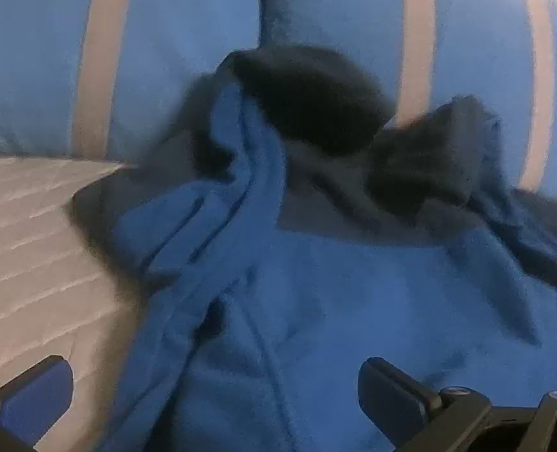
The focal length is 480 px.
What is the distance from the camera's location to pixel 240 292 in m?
0.304

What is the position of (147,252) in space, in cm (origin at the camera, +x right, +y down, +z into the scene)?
(-9.5, 1.9, 33.8)

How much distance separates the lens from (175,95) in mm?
504

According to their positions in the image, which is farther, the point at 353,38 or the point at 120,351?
the point at 353,38

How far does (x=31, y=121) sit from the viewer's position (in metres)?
0.473

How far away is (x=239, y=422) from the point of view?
0.699 ft

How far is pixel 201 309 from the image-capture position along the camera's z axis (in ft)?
0.930

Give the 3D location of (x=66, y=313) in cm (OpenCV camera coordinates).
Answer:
(-14.7, 6.1, 30.5)

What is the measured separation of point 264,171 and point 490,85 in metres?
0.367

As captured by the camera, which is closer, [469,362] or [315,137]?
[469,362]

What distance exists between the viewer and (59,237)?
38.6cm

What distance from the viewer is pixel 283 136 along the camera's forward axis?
50.4 centimetres

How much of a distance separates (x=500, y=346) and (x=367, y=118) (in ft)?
0.831

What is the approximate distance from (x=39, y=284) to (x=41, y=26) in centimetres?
29.9

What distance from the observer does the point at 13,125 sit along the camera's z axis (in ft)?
1.540

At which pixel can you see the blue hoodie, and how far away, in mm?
(285, 307), 314 mm

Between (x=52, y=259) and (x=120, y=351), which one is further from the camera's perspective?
(x=52, y=259)

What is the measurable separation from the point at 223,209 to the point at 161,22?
0.256 metres
